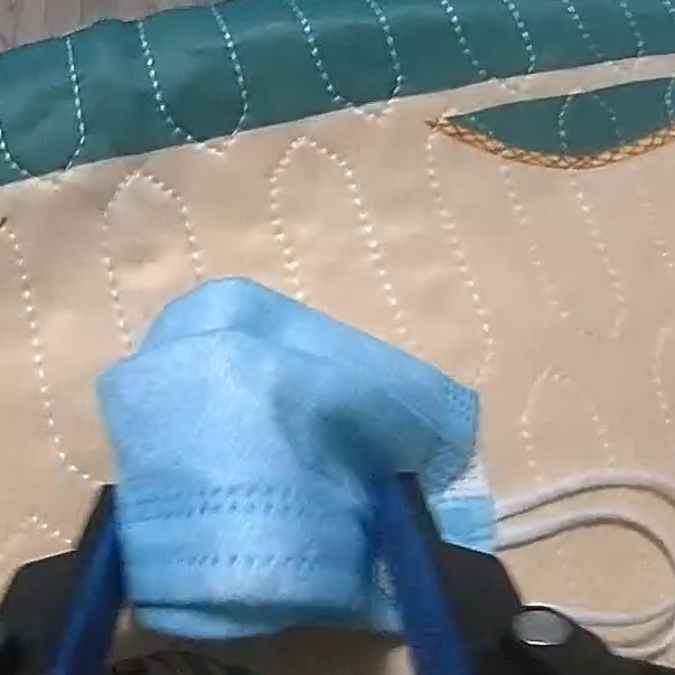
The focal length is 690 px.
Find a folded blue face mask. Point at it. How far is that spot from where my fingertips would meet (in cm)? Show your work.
Where the fingertips would meet: pixel (263, 509), depth ≈ 13.1 cm
Folded blue face mask: pixel (274, 442), depth ≈ 10.2 cm
Ahead = object depth - fingertip depth = 10.2 - 13.1 = -2.9 cm
Right of the fingertips ≈ 0.2 cm
Down from the fingertips ≈ -1.8 cm
Distance = sqrt(ahead^2 + right^2 + down^2) = sqrt((-2.9)^2 + 0.2^2 + (-1.8)^2) = 3.4 cm
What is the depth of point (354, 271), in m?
0.144
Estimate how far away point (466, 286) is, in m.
0.146
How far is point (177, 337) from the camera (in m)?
0.113
